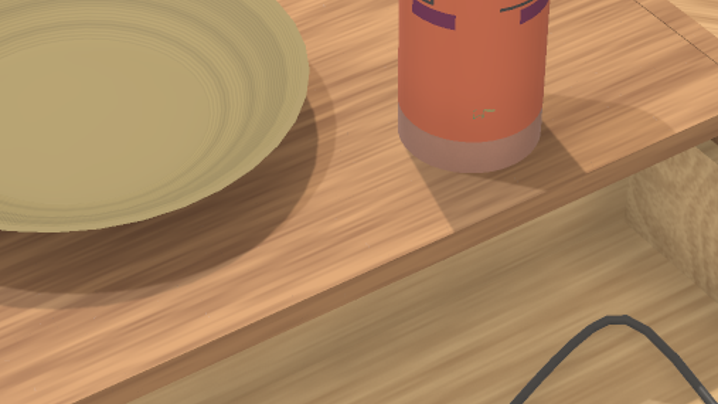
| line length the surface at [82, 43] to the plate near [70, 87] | 29 millimetres |
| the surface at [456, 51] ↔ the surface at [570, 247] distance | 174 millimetres |
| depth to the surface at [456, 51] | 760 millimetres |
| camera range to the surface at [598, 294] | 886 millimetres |
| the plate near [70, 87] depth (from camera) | 830 millimetres |
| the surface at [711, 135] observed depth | 828 millimetres |
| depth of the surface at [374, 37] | 862 millimetres |
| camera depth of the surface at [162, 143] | 804 millimetres |
